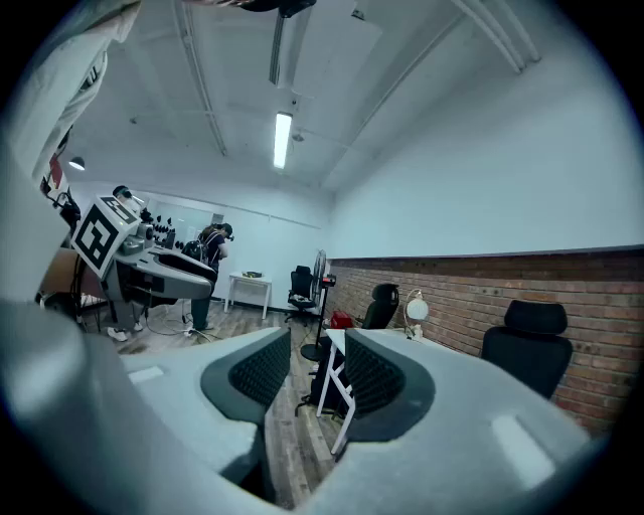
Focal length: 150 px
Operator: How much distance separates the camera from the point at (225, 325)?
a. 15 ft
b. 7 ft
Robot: b
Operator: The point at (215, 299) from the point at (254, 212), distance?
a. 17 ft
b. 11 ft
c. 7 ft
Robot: c
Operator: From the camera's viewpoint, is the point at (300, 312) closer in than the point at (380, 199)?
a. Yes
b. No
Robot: b
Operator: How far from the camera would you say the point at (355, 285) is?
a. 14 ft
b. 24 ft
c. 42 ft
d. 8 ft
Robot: d
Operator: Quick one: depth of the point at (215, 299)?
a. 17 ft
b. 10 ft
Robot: b
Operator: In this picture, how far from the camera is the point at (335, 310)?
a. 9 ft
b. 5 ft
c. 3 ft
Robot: a
